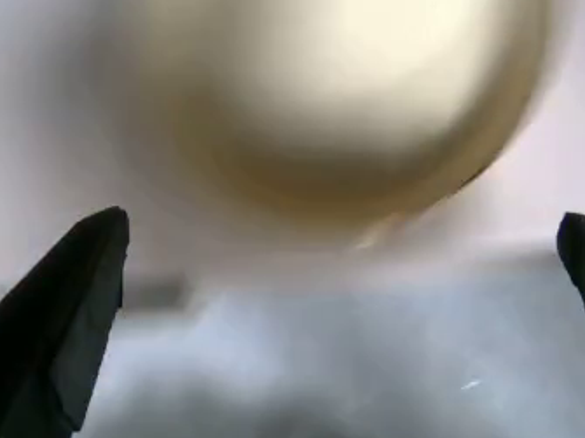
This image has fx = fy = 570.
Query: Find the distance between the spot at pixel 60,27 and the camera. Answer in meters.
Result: 0.239 m
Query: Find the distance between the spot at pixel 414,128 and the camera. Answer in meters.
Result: 0.209 m
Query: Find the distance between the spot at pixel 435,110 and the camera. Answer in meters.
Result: 0.207 m
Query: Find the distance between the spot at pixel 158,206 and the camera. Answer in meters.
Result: 0.224 m
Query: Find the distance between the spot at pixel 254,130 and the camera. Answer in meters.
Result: 0.220 m
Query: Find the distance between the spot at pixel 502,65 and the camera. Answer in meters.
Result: 0.200 m
